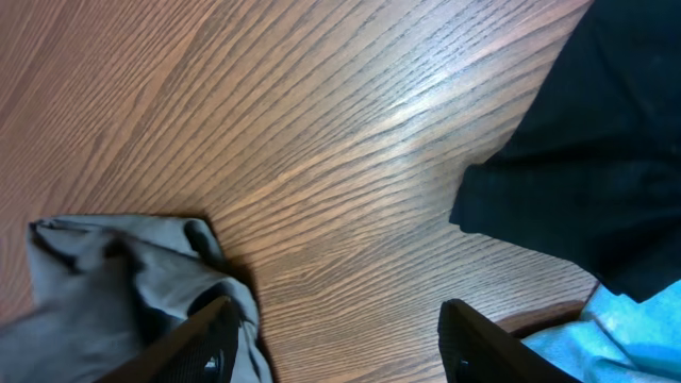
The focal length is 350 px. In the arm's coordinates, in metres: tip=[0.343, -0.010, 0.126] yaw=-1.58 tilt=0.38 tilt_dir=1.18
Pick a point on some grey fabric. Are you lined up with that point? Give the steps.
Grey fabric: at (162, 244)
Where the gripper would land: (414, 187)
Gap right in the image ≈ -0.221 m
Gap up in the image ≈ -0.077 m
Image right, in the arm's axes = (cos(yaw), sin(yaw)) = (cos(-1.58), sin(-1.58)) = (-0.009, -1.000)
Image up, in the arm's axes = (-sin(yaw), cos(yaw)) = (1.000, -0.009)
Move = gap right × image right + gap up × image up = -0.221 × (-0.009, -1.000) + (-0.077) × (1.000, -0.009) = (-0.075, 0.222) m
New position = tip + move = (0.343, -0.010) + (-0.075, 0.222) = (0.268, 0.212) m
Length of the move = √((-0.075)² + 0.222²) = 0.234 m
Lined up (within 0.02 m)? 0.234 ≥ 0.02, so no
